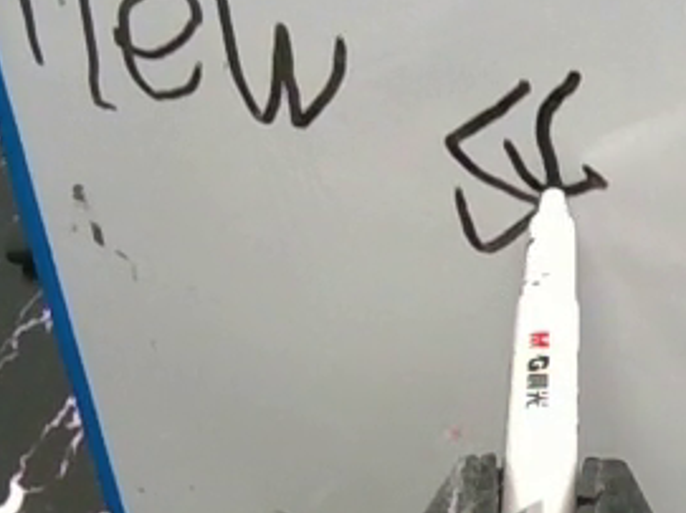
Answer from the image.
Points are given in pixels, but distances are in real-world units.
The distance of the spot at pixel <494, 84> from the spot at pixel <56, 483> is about 0.27 meters.
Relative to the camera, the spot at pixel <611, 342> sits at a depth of 0.21 meters.
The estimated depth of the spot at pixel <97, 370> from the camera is 0.31 meters.
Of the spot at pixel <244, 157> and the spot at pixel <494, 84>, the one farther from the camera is the spot at pixel <244, 157>.
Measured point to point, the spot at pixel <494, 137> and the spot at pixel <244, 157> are 0.06 meters apart.
